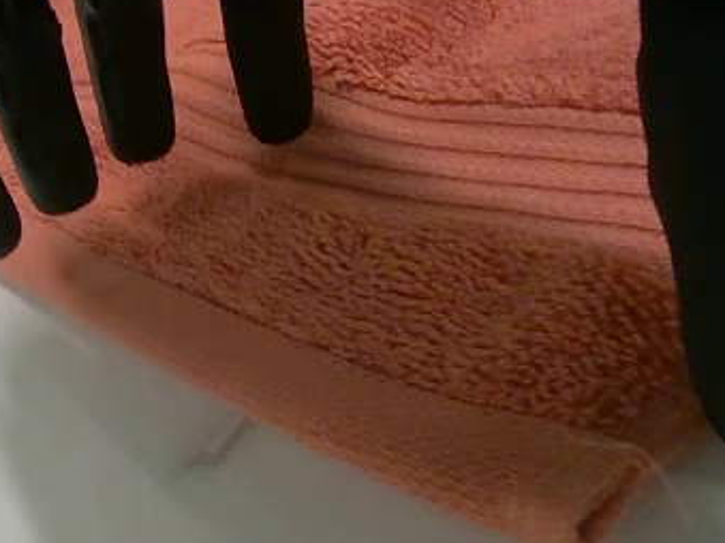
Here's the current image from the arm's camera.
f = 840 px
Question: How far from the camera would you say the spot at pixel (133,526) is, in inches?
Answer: 4.9 inches

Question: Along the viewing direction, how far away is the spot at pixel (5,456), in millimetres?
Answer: 152 millimetres

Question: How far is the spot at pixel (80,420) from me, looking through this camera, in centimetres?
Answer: 14.9 centimetres

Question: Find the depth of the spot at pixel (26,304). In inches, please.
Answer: 7.4 inches

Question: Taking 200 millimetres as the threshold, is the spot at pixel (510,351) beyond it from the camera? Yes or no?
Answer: no

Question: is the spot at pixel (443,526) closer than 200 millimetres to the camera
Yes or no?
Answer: yes

